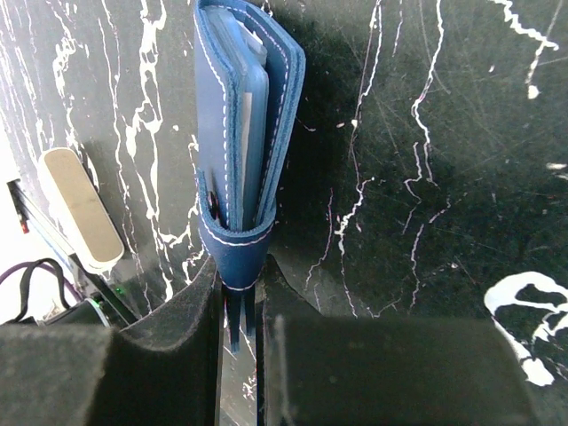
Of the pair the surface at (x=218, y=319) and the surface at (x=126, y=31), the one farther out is the surface at (x=126, y=31).
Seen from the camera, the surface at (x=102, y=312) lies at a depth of 38.2 cm.
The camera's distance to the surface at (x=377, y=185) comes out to 12.5 cm.
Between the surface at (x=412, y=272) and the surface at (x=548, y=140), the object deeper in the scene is the surface at (x=412, y=272).
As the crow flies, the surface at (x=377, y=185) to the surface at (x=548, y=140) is 4.7 cm.
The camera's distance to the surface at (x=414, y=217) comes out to 12.0 cm.
